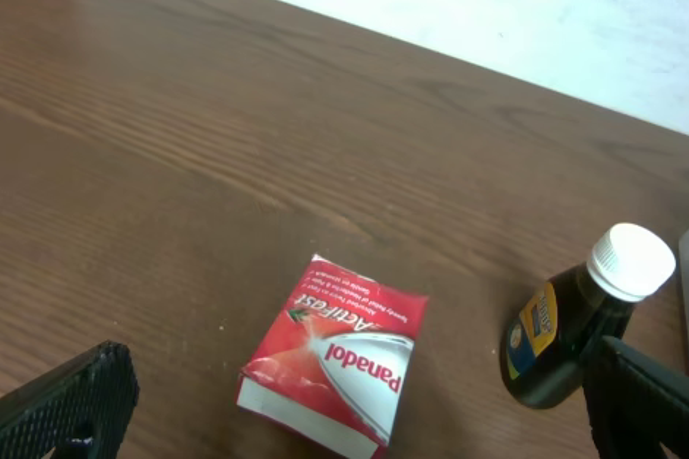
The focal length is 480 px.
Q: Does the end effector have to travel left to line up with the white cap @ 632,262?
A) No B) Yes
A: A
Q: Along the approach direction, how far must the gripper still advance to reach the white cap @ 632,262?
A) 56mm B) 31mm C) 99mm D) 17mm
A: C
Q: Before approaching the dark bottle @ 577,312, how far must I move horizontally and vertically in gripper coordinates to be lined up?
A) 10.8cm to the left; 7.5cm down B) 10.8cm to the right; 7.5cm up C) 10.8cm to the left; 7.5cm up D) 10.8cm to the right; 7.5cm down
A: D
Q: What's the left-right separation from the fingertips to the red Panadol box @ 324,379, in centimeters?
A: 1.1cm to the left.
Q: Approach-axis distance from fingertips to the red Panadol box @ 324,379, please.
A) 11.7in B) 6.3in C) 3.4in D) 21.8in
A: C
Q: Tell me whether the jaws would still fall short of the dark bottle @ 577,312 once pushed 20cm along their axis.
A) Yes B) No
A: B
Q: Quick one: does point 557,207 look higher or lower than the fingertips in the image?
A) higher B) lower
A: A
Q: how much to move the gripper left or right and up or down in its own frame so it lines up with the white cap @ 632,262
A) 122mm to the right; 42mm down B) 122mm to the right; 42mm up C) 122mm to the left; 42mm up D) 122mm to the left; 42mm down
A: A
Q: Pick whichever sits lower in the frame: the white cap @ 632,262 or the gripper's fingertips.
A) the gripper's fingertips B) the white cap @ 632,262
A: A
